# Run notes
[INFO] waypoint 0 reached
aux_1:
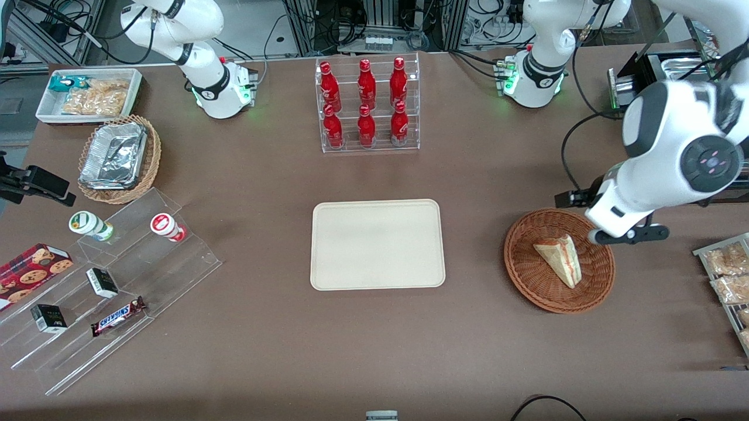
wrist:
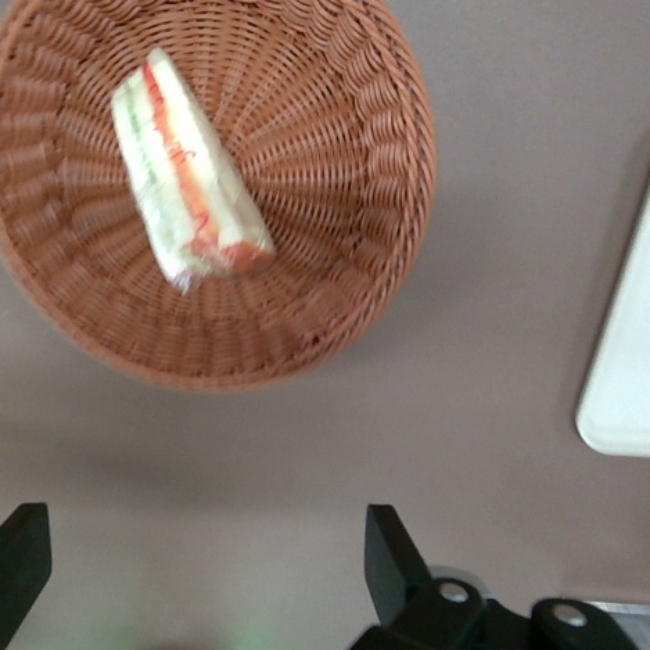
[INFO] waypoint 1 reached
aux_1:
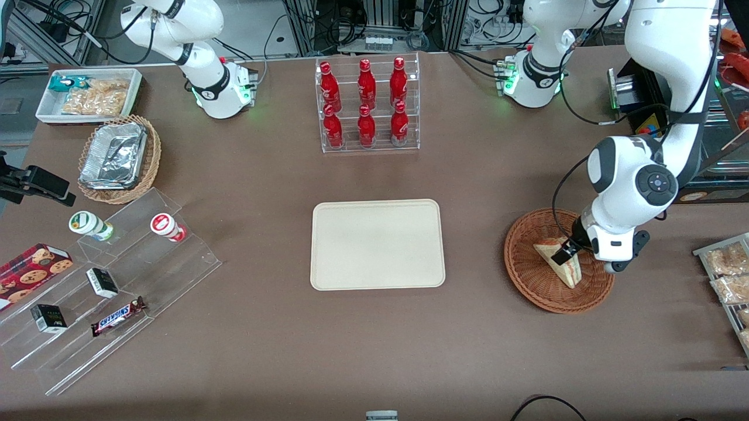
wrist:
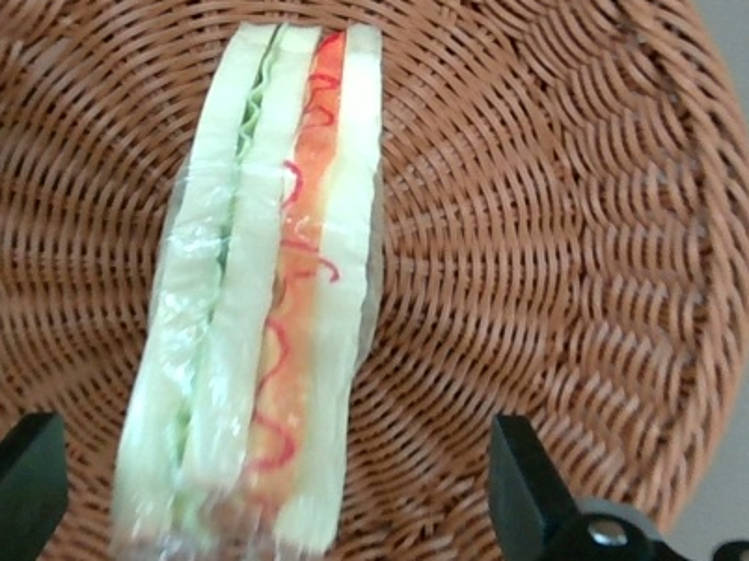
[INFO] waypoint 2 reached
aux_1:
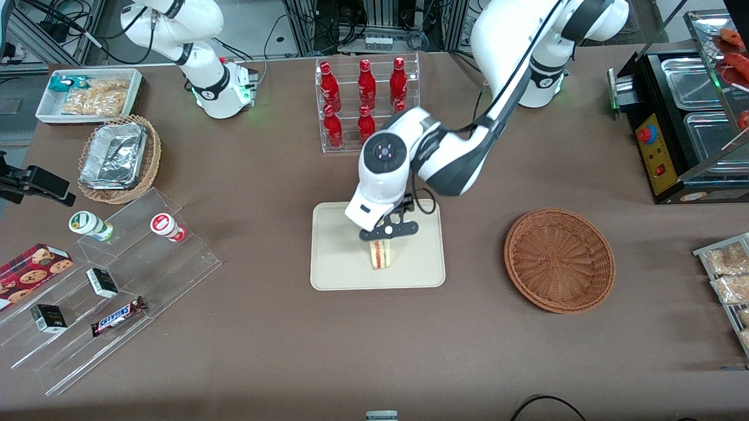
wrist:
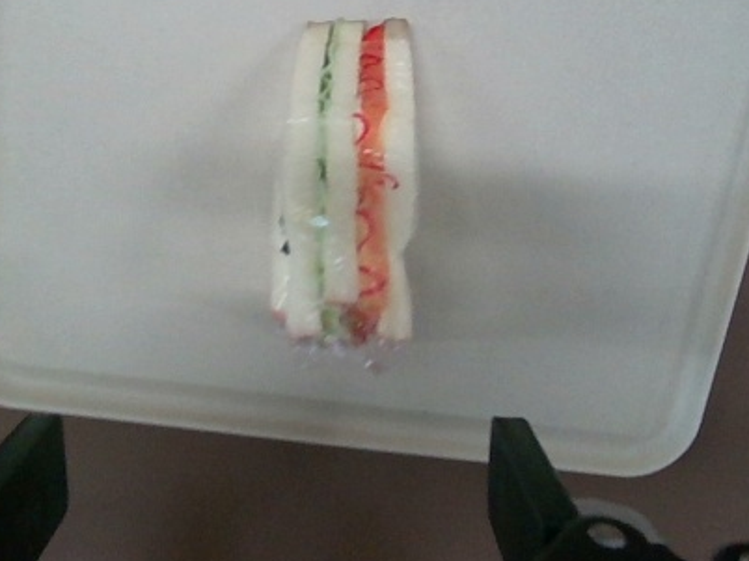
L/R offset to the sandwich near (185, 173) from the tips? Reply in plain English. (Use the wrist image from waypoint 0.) To line the gripper up with the sandwich near (185, 173), it needs to move 24 millimeters left.
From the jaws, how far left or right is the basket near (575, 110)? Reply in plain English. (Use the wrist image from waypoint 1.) Centering the tool tip on the basket near (575, 110) calls for a sideways translation of 94 millimeters right.
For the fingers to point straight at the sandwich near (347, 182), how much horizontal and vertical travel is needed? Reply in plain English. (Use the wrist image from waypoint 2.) Aiming the tool tip at the sandwich near (347, 182) without moving forward requires 17 millimeters right and 38 millimeters up.
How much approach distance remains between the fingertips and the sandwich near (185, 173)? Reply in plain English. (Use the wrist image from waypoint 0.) Along the tool axis, the sandwich near (185, 173) sits beyond the tool tip by 154 millimeters.
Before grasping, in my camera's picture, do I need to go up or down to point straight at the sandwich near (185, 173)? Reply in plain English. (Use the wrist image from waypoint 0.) In my own camera frame, to point at the sandwich near (185, 173) I have to go up.
